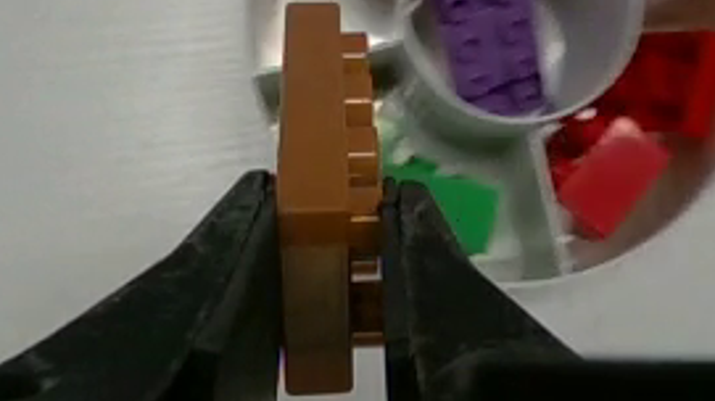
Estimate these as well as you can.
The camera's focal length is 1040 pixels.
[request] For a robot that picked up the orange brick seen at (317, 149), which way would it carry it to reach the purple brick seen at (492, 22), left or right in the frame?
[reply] right
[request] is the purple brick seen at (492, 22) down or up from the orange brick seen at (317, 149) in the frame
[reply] up
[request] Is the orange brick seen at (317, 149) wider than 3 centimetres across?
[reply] no
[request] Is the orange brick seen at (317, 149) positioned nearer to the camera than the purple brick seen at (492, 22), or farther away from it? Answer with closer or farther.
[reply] closer
